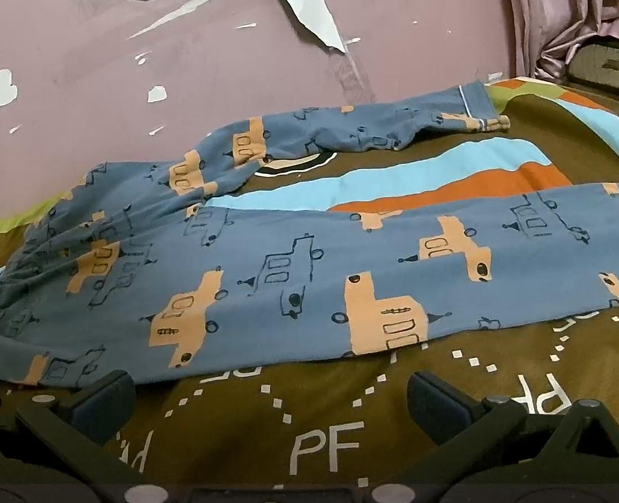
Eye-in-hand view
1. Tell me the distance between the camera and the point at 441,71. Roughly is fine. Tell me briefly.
Its depth is about 0.62 meters.
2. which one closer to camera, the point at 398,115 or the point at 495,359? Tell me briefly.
I'd say the point at 495,359.
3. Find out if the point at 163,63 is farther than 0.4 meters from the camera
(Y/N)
Y
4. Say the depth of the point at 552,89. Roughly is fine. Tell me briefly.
The camera is 0.44 meters from the point at 552,89.
